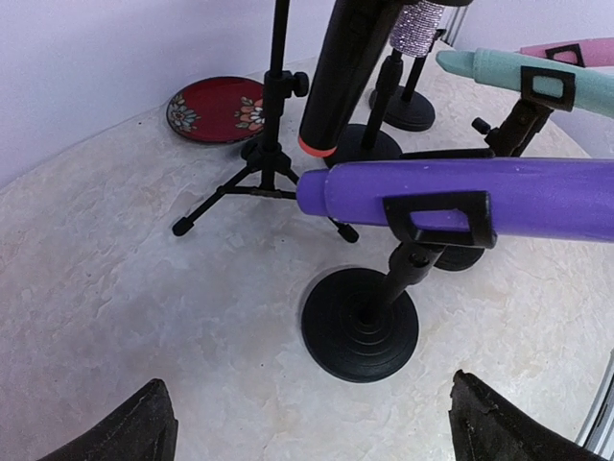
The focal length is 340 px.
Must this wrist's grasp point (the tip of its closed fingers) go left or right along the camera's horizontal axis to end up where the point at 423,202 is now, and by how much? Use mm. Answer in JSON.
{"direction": "right", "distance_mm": 46}

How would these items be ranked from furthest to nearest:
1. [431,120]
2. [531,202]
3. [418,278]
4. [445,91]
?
[445,91]
[431,120]
[418,278]
[531,202]

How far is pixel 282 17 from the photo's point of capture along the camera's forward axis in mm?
207

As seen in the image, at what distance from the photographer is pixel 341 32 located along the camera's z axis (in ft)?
0.53

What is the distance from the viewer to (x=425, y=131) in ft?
1.64

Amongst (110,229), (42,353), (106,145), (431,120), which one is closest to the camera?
(42,353)

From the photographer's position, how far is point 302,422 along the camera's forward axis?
10.09 inches

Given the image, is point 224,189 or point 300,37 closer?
point 224,189

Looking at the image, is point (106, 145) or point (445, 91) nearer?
point (106, 145)

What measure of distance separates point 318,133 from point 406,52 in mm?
116

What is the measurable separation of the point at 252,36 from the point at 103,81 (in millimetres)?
237

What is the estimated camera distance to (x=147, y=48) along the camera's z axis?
1.216 feet

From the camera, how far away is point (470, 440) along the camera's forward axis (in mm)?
77

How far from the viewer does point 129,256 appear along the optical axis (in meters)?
0.32

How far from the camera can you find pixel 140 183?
0.37m

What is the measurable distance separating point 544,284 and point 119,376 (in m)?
0.49

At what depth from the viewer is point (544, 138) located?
1.877ft

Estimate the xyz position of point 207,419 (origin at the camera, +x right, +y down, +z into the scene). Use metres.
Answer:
(-0.084, 0.158, 0.246)

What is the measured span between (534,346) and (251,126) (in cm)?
45.2

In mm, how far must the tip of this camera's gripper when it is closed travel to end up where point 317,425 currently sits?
198

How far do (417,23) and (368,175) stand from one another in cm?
18.0

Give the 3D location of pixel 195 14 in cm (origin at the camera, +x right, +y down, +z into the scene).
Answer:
(-15.3, -29.2, 37.8)

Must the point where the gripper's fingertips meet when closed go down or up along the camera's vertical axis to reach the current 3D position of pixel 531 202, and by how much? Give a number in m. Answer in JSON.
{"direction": "up", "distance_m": 0.062}

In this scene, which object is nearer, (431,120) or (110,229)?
(110,229)

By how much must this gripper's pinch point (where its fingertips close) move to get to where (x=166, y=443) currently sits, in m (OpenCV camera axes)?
(-0.045, 0.015, -0.009)

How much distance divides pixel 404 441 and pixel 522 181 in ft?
0.82

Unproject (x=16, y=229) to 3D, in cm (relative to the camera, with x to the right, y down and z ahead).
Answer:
(-35.9, -0.2, 31.0)
